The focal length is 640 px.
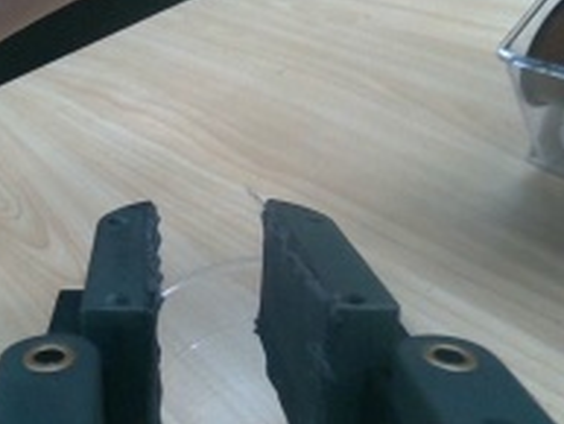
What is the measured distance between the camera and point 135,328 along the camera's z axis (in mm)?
73

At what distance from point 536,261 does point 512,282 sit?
1.6 centimetres

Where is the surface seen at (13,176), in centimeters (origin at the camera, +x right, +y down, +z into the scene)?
(-17.1, -2.3, 38.2)

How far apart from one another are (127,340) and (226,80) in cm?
39.4

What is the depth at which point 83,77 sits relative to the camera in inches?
19.14

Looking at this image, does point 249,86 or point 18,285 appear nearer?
point 18,285

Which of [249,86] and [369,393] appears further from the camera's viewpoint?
[249,86]

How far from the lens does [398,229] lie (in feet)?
1.023

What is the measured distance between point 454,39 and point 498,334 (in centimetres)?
25.9

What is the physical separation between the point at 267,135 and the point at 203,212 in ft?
0.255

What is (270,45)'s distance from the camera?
19.22 inches

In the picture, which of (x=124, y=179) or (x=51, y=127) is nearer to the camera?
(x=124, y=179)

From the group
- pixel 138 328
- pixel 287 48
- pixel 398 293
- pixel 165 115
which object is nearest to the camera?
pixel 138 328

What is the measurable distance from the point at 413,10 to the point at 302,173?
0.715 ft

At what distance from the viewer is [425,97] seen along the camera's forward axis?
40.4cm

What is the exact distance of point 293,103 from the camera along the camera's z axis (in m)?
0.416

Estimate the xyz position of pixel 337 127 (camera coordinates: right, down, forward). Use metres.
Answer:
(0.031, -0.050, 0.389)

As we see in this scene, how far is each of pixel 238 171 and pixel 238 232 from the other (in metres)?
0.055

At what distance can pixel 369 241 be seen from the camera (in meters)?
0.308

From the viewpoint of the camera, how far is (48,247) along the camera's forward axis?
1.065ft

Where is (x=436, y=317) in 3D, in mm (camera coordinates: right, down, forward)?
(60, 42, 270)

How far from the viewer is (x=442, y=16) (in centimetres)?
49.2

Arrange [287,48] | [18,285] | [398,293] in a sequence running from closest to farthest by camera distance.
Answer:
[398,293] < [18,285] < [287,48]
